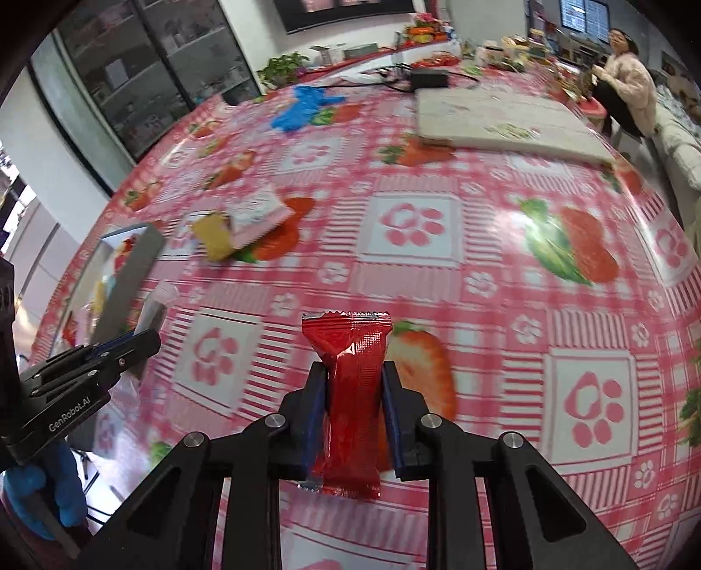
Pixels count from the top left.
### What distance is the point at (302,519) from the camera at in centimeters?
11.0 cm

### What distance is the point at (521,242) from the camera at in centimeters?
16.1 cm

### What distance is the point at (124,278) from the camera at in centimeters?
22.1 cm

### What distance is the point at (282,229) from the camera at in centimeters?
22.1 cm

### What distance is the point at (197,290) from the camera at in centimeters?
21.3 cm

### What distance is the point at (359,185) from the camera at in centimeters?
22.8 cm

### What is the distance between the camera and the point at (401,128) in centimeters?
27.1 cm

